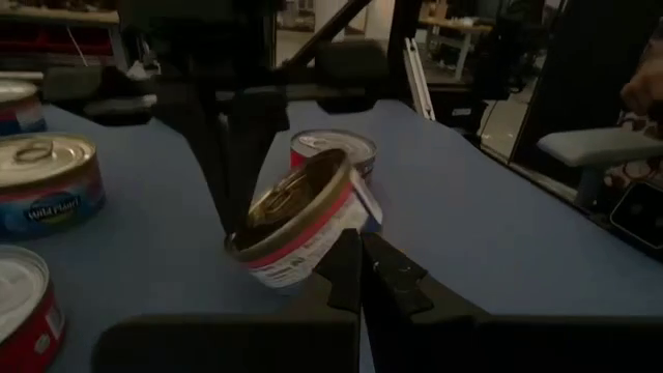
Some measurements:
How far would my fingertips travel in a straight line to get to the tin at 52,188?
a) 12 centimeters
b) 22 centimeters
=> b
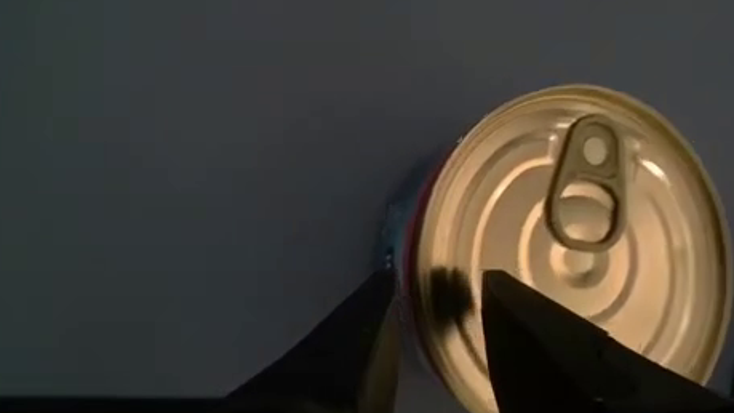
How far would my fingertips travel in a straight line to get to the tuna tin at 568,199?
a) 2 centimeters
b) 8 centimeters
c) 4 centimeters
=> c
